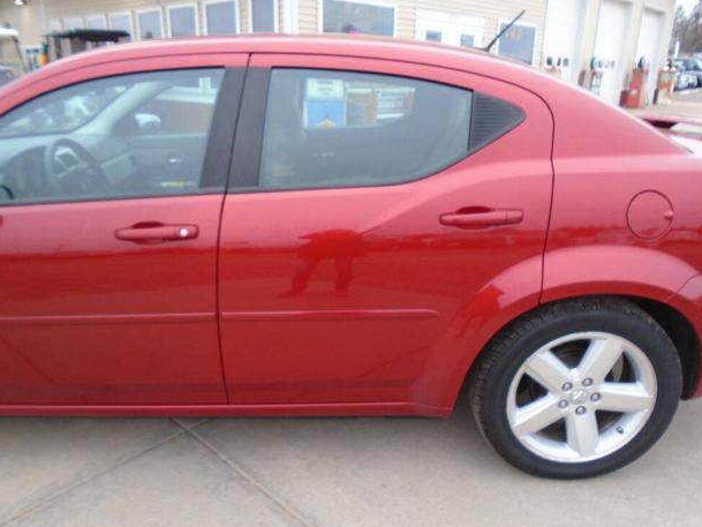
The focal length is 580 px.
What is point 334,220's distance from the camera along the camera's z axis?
6.26ft

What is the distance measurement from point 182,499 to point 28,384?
0.72 metres

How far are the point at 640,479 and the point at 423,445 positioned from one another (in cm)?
85

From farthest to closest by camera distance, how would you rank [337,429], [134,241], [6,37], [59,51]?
1. [59,51]
2. [6,37]
3. [337,429]
4. [134,241]

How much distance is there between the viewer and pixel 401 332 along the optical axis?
2.04m

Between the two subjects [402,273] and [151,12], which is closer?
[402,273]

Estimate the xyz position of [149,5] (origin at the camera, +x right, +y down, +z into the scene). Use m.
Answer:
(-4.38, -5.60, 12.51)

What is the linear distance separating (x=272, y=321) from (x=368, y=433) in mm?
847

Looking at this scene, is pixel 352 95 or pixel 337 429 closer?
pixel 352 95

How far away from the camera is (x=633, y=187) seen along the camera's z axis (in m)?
1.95

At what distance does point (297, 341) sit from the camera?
2042mm

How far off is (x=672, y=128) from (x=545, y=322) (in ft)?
5.11

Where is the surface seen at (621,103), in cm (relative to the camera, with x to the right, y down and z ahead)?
(845, -500, 1811)

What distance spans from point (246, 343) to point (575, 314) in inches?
45.5

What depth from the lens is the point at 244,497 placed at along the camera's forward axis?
2.16 m

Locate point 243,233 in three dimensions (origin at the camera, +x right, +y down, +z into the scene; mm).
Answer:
(-356, -100, 1916)

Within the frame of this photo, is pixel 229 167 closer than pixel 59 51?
Yes

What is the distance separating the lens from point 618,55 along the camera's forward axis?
17153 millimetres

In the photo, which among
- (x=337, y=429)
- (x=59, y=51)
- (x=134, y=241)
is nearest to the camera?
(x=134, y=241)

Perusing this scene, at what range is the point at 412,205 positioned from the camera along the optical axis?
1.92 metres

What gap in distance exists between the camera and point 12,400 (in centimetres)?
220

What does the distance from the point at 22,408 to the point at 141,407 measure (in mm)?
466

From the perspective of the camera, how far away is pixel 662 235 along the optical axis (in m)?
1.96
